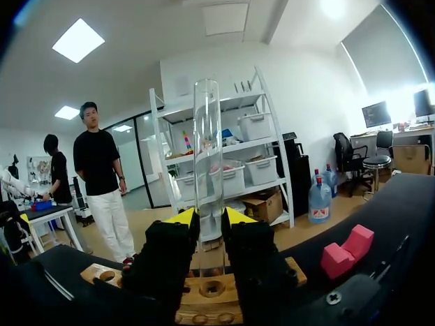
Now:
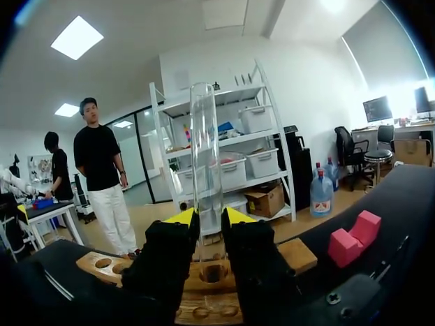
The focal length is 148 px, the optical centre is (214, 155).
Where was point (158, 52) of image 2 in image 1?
[158, 57]
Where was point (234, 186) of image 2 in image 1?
[232, 193]
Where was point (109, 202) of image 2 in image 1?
[108, 207]
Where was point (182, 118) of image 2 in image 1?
[181, 124]
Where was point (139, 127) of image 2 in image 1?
[139, 131]
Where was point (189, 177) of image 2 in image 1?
[188, 184]
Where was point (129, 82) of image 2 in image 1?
[129, 86]
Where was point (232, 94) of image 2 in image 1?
[231, 101]
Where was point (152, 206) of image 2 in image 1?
[151, 210]
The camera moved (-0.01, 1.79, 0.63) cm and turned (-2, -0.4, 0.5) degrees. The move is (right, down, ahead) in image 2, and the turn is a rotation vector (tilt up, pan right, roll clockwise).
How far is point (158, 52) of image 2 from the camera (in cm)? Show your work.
Match in image 1: (158, 57)
Lens distortion: too large to triangulate
Estimated depth ≈ 176.5 cm
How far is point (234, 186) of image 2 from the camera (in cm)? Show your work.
Match in image 1: (232, 193)
Lens distortion: small
Corrected for the turn = (232, 193) rotated by (2, 0.4, -0.5) degrees = (233, 187)
Disparity in x = 233 - 234 = -1 px, too small to triangulate
Estimated depth ≈ 124.8 cm
